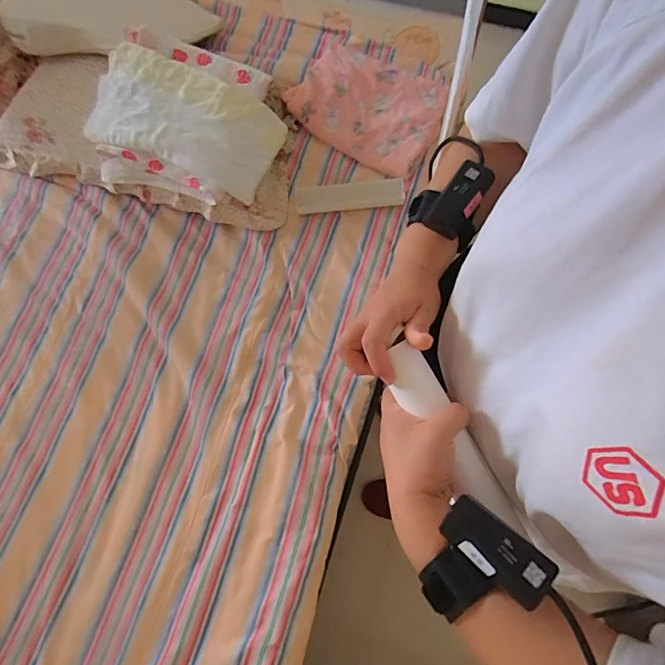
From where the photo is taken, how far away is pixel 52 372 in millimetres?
920

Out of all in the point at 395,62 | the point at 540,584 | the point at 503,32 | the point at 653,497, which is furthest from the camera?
the point at 503,32

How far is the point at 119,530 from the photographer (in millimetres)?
823

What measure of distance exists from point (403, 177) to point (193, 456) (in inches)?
30.59

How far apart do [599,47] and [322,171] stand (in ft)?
2.729

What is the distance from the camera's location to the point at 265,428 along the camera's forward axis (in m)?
0.853

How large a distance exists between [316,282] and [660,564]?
0.804 m

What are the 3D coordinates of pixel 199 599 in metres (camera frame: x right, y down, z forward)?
(-0.243, 0.488, 0.775)

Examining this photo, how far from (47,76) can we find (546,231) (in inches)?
47.59

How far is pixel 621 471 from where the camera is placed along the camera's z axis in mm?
217

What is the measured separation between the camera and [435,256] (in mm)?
418

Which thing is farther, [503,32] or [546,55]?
[503,32]

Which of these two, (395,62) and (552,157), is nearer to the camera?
(552,157)

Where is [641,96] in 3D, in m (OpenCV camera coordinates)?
(0.159, -0.122, 0.219)

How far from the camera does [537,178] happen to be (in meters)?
0.279

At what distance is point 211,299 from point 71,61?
26.32 inches

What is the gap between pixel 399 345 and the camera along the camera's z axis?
37.3 centimetres

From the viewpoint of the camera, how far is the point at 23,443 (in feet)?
2.891

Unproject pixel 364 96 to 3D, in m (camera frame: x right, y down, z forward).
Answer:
(0.080, -0.585, 1.053)

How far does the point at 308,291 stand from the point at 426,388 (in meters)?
0.612

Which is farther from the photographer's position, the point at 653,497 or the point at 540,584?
the point at 540,584

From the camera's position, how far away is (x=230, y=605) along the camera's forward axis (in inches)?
30.27

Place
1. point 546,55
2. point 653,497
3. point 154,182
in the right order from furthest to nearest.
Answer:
point 154,182 > point 546,55 > point 653,497
